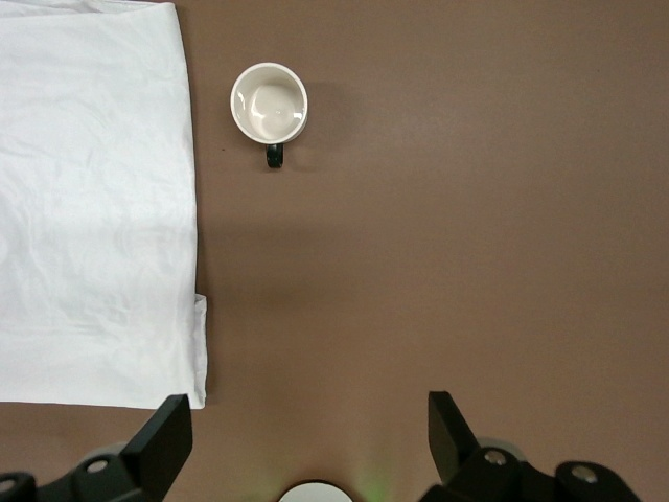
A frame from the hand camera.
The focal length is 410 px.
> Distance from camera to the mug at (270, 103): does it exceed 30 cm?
yes
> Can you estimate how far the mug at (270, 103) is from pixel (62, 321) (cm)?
46.4 cm
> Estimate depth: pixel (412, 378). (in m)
0.646 m
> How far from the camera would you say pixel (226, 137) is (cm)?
58.4 cm
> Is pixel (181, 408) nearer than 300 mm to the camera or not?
yes
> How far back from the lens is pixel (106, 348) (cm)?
62.9 cm
